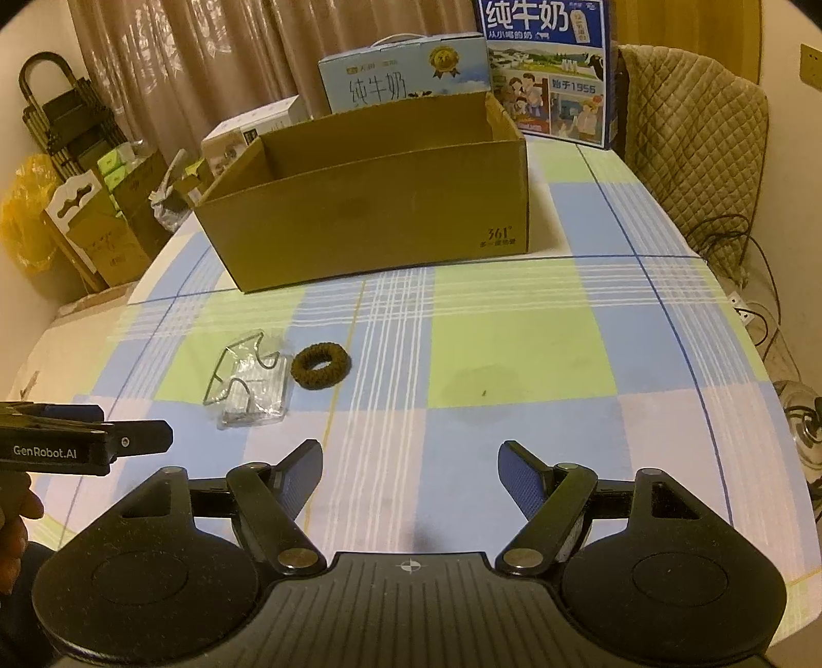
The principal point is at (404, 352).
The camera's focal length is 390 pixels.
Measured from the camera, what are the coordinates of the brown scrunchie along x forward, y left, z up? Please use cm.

30.8, 8.3, -1.9

